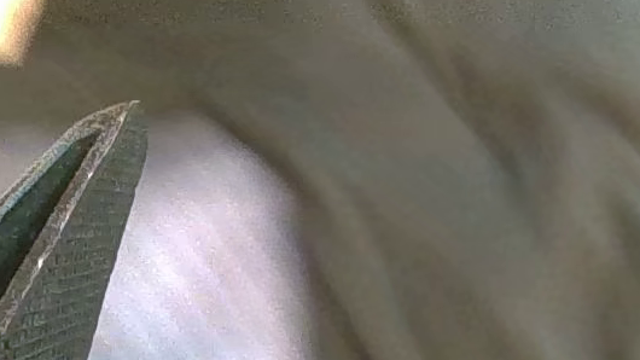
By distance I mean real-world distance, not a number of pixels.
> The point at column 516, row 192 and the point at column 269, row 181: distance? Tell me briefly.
Around 75 mm.
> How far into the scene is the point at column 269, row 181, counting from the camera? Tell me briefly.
About 203 mm.
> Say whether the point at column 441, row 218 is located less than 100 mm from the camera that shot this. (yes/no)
No.
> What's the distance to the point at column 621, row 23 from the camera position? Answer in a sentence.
It's roughly 262 mm from the lens.
